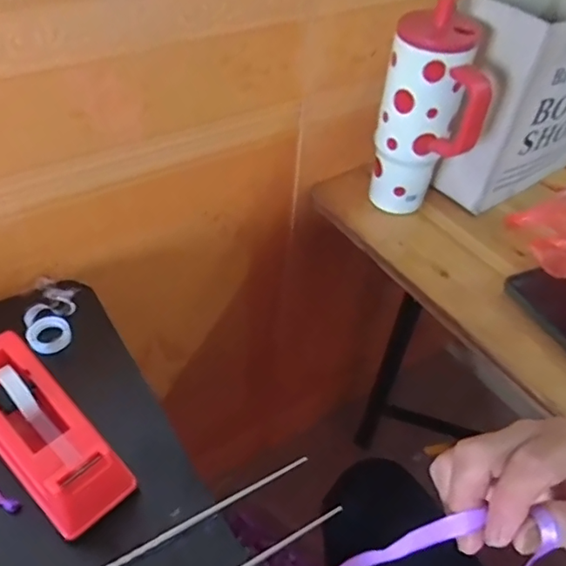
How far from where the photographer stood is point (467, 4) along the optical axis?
2.015 feet

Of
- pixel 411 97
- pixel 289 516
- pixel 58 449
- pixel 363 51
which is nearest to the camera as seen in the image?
pixel 58 449

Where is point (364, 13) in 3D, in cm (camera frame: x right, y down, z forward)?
(9.5, -31.1, 64.8)

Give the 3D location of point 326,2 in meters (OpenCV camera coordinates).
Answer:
(0.065, -0.422, 0.845)

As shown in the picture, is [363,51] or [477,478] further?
[363,51]

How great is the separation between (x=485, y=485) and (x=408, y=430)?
3.362 feet

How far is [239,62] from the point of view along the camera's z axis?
1.866ft

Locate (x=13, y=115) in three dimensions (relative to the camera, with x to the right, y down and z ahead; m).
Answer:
(-0.230, -0.141, 0.464)

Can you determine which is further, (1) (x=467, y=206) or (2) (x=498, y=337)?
(1) (x=467, y=206)

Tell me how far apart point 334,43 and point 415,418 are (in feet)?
2.596

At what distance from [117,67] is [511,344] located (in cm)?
47.3

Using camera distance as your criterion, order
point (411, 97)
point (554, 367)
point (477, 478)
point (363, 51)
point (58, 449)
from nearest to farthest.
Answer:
1. point (477, 478)
2. point (58, 449)
3. point (554, 367)
4. point (411, 97)
5. point (363, 51)

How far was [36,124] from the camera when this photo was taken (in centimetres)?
48.1

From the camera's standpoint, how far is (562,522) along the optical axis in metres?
0.254

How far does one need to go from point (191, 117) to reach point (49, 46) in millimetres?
174

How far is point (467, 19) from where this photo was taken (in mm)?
581

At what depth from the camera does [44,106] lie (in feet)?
1.573

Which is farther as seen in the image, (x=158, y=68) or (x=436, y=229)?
(x=436, y=229)

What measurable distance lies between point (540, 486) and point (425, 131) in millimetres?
450

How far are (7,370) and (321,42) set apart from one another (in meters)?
0.538

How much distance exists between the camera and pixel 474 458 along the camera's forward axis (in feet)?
0.889

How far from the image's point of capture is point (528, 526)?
250 millimetres

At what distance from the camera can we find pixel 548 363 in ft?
1.763
